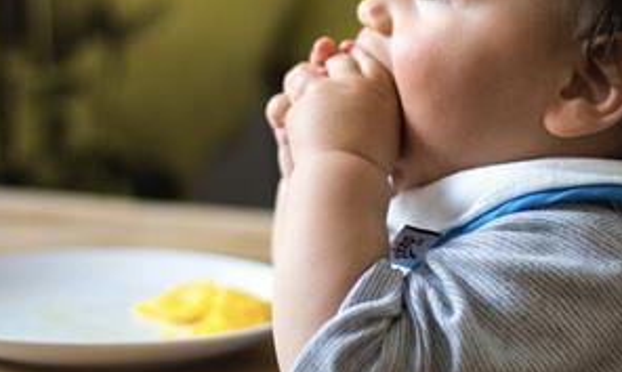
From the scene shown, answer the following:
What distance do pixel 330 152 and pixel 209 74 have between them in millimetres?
1047

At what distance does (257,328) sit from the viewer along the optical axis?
1.02 metres

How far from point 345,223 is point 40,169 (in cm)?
107

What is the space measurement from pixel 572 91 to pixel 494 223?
3.7 inches

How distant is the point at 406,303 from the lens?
83 cm

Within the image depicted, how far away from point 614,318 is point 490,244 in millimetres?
73

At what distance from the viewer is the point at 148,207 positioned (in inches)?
57.5

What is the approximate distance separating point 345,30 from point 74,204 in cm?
41

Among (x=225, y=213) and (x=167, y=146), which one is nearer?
(x=225, y=213)

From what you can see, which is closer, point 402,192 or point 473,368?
point 473,368

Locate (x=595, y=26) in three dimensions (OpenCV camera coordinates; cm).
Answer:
(15, -8, 88)

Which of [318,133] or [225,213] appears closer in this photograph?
[318,133]

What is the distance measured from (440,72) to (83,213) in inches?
23.3

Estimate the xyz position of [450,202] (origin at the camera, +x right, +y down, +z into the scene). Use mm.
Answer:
(76, 9, 923)

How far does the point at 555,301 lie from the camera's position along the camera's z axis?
820mm

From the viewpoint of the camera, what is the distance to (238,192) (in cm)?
300

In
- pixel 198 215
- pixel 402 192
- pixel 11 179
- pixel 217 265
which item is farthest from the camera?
pixel 11 179

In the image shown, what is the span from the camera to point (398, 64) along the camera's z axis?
0.93 m

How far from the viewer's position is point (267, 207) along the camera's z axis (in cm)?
302

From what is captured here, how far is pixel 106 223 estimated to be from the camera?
141 centimetres

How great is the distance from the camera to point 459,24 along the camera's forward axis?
2.98ft

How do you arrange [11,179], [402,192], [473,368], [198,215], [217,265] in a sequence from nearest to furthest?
[473,368], [402,192], [217,265], [198,215], [11,179]

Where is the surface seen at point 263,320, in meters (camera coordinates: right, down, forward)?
(-0.03, 0.08, 1.07)
